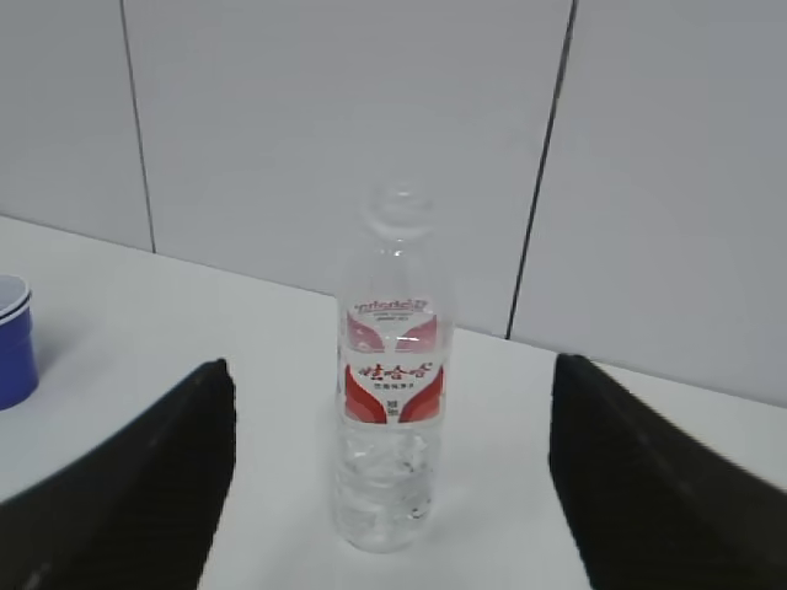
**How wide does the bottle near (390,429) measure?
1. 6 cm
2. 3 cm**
1

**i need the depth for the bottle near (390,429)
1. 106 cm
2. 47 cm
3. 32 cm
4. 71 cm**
3

